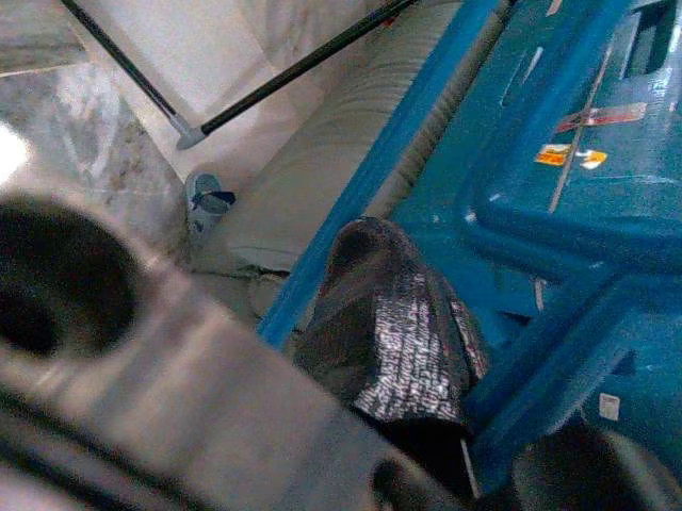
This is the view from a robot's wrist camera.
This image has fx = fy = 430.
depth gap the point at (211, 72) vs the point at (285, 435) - 71.3 cm
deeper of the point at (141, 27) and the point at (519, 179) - The point at (141, 27)
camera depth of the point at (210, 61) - 76.5 cm
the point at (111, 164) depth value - 68.0 cm
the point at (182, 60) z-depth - 74.5 cm
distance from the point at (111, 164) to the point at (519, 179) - 71.8 cm
